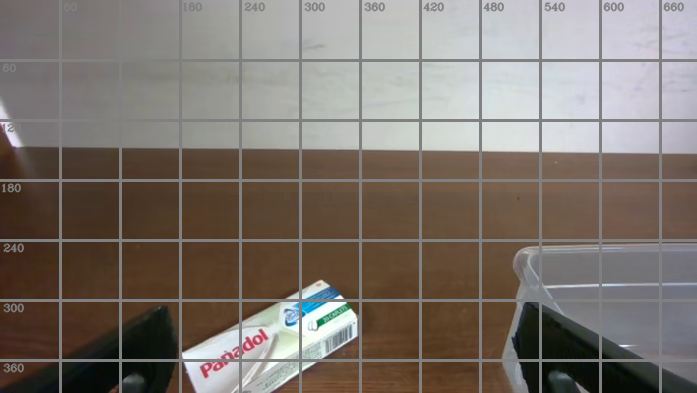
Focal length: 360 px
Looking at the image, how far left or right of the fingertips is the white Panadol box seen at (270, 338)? 5.6 centimetres to the left.
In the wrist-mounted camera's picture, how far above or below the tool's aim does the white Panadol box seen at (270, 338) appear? 12.9 centimetres down.
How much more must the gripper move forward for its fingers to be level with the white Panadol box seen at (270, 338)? Around 11.1 centimetres.
